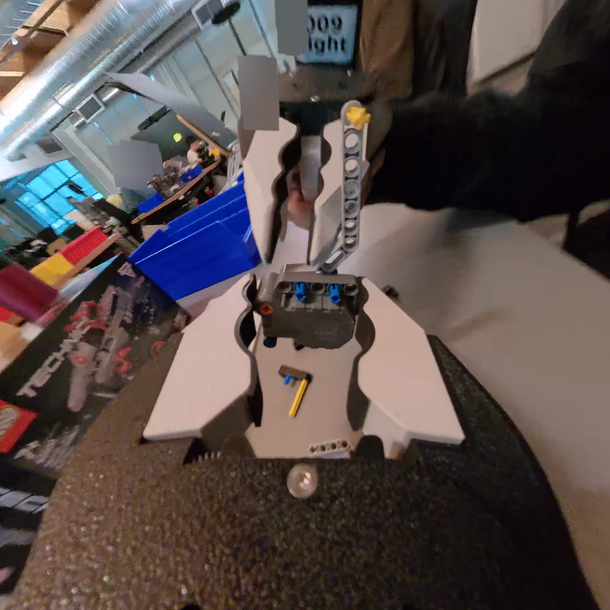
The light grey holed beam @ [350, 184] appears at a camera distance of 4.0 in.
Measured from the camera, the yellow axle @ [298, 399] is 8.6 in away.
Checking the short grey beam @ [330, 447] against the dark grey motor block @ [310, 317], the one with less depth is the dark grey motor block.
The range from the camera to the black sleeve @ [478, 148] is 9.1 in.
